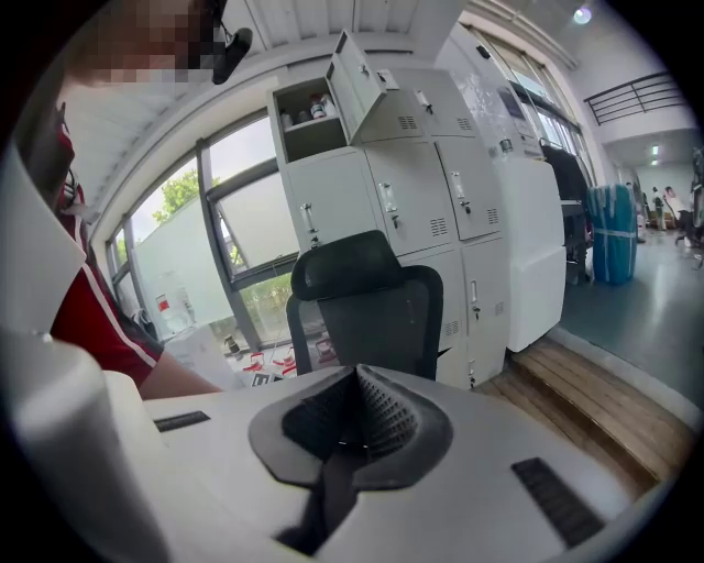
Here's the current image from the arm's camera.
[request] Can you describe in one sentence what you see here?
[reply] A black mesh office chair stands in front of grey metal lockers in a bright room with large windows, with a person in red clothing at the left and a grey gripper in the foreground.
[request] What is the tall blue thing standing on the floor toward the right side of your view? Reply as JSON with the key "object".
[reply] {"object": "large blue wrapped bundle"}
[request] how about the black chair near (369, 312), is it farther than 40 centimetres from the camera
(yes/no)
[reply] Yes.
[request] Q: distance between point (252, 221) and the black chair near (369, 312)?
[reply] 139.0 centimetres
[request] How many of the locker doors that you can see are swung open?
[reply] Just one
